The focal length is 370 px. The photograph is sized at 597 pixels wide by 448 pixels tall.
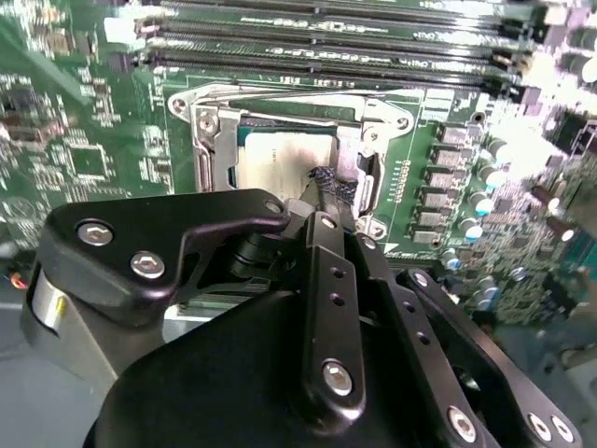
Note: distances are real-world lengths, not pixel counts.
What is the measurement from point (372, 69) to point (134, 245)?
11.3 cm

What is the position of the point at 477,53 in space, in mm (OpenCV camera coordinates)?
(69, -64, 140)

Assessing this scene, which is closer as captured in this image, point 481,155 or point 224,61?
point 224,61

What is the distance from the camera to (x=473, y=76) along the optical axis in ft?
0.472

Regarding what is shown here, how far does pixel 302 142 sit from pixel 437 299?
8.1cm

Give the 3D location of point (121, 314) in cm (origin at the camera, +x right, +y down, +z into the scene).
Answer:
(-3.2, 1.7, 6.8)

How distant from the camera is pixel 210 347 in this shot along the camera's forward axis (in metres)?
0.066

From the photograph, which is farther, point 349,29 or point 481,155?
point 481,155

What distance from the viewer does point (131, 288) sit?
65 millimetres

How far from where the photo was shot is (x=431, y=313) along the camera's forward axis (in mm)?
108

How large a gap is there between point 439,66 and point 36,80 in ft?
0.534

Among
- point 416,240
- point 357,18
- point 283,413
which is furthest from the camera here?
point 416,240

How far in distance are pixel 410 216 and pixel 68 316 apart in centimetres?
15.1

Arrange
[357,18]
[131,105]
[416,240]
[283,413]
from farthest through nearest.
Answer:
[416,240], [131,105], [357,18], [283,413]

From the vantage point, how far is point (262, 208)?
111 millimetres

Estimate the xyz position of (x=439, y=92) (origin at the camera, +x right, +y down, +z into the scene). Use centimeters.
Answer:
(5.8, -5.3, 15.0)

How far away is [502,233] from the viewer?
187 mm

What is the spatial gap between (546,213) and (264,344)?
0.556 feet

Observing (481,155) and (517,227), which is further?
(517,227)

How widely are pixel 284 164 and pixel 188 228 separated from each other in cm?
8.1

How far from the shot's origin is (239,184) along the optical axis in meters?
0.167

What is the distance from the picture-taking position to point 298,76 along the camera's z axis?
146mm

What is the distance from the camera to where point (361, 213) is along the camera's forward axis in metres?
0.178
